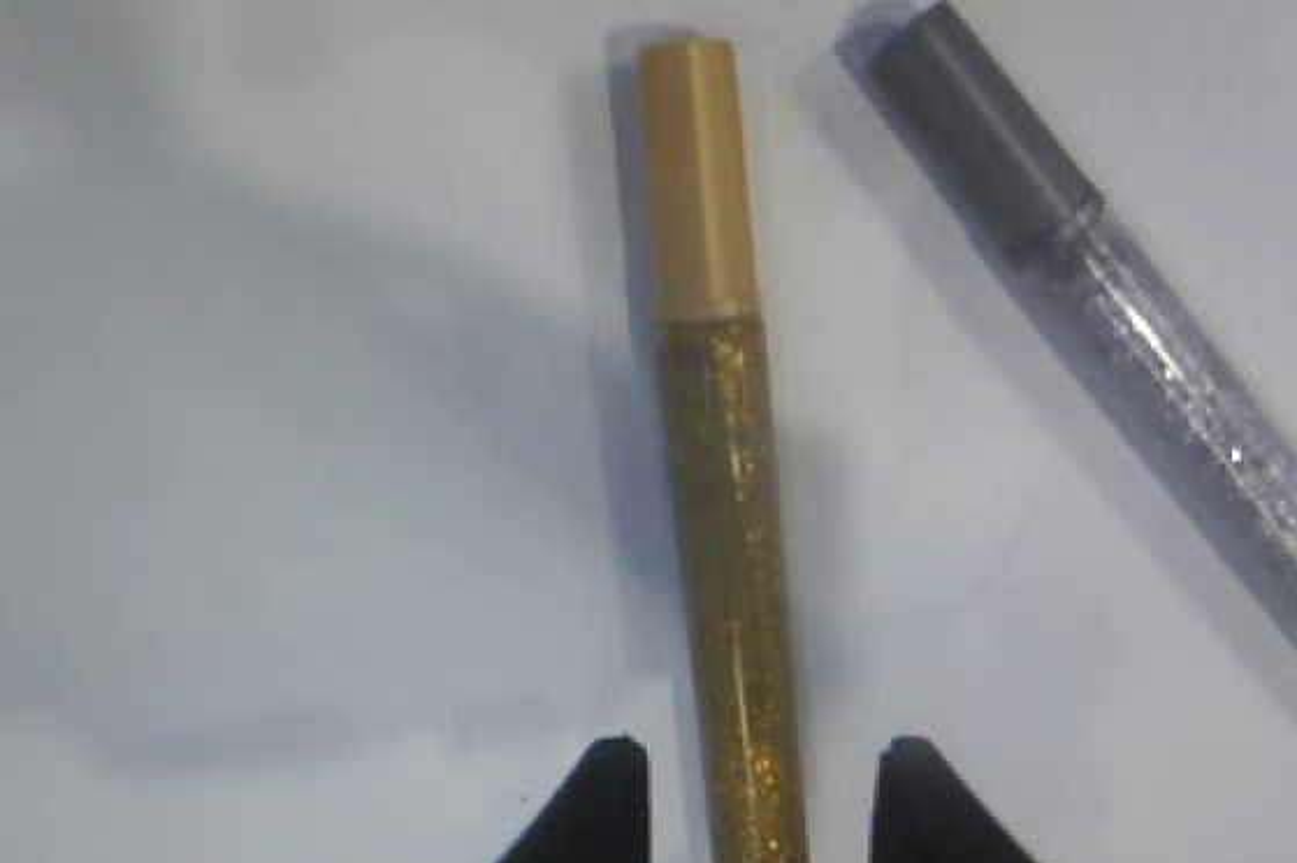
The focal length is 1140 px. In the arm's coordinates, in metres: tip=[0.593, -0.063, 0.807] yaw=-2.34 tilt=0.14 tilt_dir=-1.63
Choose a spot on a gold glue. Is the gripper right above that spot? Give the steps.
Gold glue: pixel (725, 513)
Where the gripper would land: (734, 683)
Gap right in the picture: about -0.001 m
Gap up in the picture: about 0.024 m
Picture right, in the arm's axes = (cos(yaw), sin(yaw)) = (cos(-2.34), sin(-2.34)) = (-0.696, -0.718)
Picture up, in the arm's axes = (-sin(yaw), cos(yaw)) = (0.718, -0.696)
Move = gap right * picture right + gap up * picture up = -0.001 * (-0.696, -0.718) + 0.024 * (0.718, -0.696) = (0.018, -0.016) m
Target = tip + move = (0.593, -0.063) + (0.018, -0.016) = (0.611, -0.079) m
Distance to move = sqrt(0.018^2 + (-0.016)^2) = 0.024 m
Lined up (within 0.02 m)? 0.024 >= 0.02, so no
